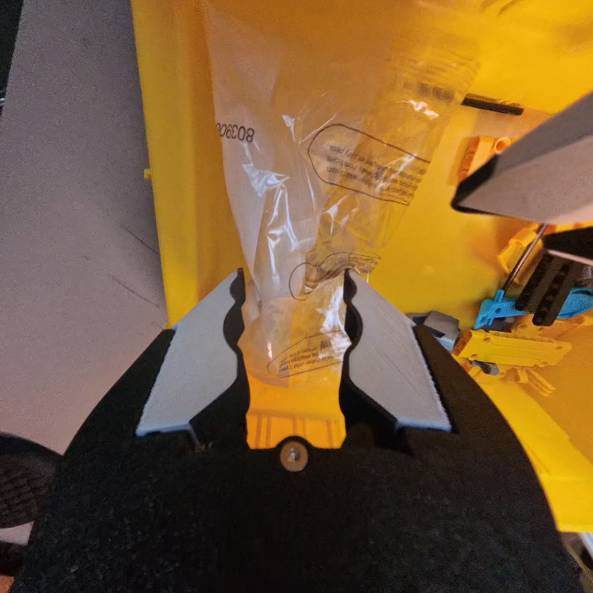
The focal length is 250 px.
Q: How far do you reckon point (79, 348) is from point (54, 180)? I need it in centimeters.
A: About 12.7 centimeters
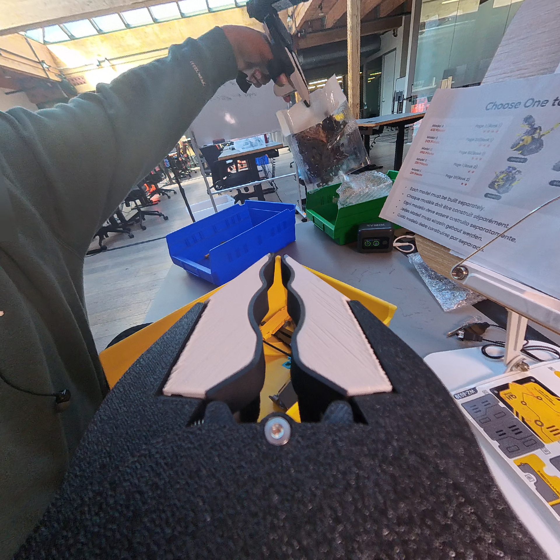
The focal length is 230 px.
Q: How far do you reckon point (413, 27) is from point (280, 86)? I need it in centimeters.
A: About 656.6 centimeters
